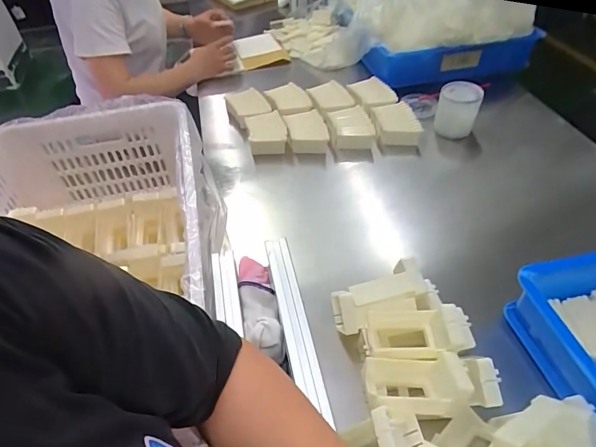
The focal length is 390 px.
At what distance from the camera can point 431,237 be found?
120.3 cm

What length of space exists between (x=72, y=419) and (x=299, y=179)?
787 millimetres

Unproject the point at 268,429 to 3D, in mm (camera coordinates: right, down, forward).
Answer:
(-22, 150, 286)

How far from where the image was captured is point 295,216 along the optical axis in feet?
3.478

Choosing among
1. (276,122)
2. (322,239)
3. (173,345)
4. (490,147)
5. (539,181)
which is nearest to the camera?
(173,345)

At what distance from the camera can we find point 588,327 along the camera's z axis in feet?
1.729

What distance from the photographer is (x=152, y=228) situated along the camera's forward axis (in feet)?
2.443

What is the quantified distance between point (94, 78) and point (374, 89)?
0.734 metres

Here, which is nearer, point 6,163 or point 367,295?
point 367,295

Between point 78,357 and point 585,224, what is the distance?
2.135m

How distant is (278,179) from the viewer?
943 mm

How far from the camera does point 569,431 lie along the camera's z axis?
41.1cm

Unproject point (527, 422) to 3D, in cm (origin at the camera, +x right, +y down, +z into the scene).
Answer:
(23.9, 20.9, 42.8)

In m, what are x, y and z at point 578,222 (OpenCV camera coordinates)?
(1.235, -0.005, 1.823)

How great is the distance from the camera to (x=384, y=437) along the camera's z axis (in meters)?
0.382

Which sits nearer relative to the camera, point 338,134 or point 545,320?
point 545,320

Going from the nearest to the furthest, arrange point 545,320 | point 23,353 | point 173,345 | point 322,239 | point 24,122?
point 23,353, point 173,345, point 545,320, point 24,122, point 322,239

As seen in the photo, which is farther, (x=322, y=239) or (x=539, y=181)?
(x=539, y=181)

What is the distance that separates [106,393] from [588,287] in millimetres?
611

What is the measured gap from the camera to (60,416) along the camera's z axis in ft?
0.588

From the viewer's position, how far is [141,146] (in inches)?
31.69

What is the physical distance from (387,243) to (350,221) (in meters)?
0.149

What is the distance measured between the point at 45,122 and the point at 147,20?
615 millimetres
